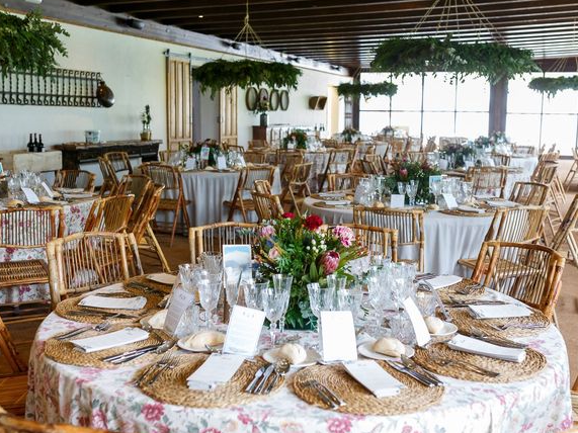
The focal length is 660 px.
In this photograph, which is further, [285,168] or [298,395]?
[285,168]

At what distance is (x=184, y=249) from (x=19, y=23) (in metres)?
2.86

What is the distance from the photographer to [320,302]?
81.5 inches

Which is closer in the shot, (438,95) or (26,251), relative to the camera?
(26,251)

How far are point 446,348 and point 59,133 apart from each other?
8.27 meters

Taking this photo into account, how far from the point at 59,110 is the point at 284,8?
3.50 meters

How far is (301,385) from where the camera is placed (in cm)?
176

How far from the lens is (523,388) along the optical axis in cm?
177

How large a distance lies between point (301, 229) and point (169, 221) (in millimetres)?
5334

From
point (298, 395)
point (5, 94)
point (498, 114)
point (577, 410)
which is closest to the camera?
point (298, 395)

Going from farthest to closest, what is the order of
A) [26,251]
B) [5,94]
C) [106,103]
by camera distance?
[106,103] → [5,94] → [26,251]

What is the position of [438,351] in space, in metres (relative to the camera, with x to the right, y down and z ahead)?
(0.47, 0.42, 2.05)

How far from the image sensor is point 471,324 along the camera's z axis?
2.31m

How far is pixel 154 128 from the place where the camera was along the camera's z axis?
1137cm

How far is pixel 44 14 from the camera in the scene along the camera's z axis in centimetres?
868

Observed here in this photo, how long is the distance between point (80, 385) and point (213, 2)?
842 cm

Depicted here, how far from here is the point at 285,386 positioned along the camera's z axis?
5.82ft

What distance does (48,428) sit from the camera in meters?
1.28

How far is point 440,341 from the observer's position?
2129 millimetres

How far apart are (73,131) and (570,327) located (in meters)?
7.38

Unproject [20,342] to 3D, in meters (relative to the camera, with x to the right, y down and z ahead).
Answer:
(-1.53, 0.72, 3.80)

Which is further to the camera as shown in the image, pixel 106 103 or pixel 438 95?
pixel 438 95

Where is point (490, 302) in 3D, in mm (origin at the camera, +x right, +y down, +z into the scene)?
(778, 334, 2542)
